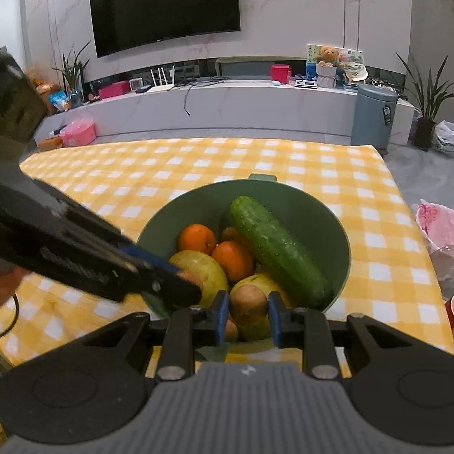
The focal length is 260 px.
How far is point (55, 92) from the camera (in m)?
1.664
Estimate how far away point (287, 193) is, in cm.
27.9
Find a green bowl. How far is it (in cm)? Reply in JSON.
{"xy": [322, 223], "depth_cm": 25.1}
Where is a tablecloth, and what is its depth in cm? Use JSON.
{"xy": [217, 163], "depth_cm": 48.6}
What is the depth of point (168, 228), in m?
0.276
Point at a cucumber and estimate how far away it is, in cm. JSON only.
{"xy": [277, 249], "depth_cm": 20.8}
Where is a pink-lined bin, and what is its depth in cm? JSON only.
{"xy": [445, 226], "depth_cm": 65.6}
